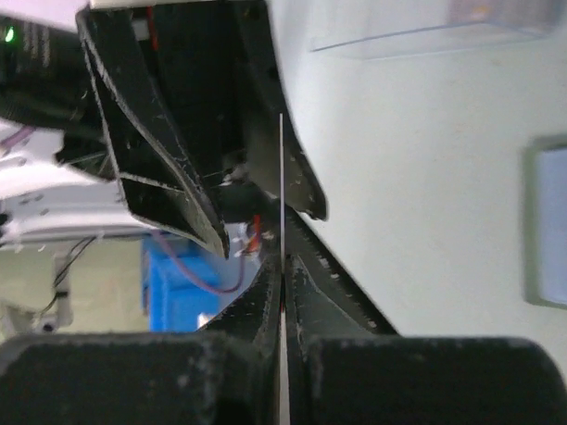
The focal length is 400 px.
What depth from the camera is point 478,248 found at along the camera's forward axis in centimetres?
29.7

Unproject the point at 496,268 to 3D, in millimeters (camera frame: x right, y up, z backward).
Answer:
(153, -41, -284)

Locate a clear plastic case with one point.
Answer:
[446,18]

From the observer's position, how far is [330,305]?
9.5 cm

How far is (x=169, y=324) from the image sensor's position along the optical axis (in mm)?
801

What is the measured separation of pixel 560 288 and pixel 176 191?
0.769 ft

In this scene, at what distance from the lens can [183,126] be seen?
0.219m

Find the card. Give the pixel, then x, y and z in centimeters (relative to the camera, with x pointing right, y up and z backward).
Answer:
[281, 176], at (-0.1, 1.9, -21.0)

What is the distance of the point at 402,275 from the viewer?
369 millimetres

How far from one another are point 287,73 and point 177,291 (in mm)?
484

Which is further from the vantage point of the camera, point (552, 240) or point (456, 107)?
point (456, 107)

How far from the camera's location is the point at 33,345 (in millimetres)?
34

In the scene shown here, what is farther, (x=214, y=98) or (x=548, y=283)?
(x=548, y=283)

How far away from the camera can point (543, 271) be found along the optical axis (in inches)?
9.91

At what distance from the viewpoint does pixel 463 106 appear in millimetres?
304

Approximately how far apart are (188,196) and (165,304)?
0.684m

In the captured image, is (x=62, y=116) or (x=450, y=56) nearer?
(x=62, y=116)

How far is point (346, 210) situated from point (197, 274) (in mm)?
495

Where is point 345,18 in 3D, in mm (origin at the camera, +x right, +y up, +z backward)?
(67, 211, -432)
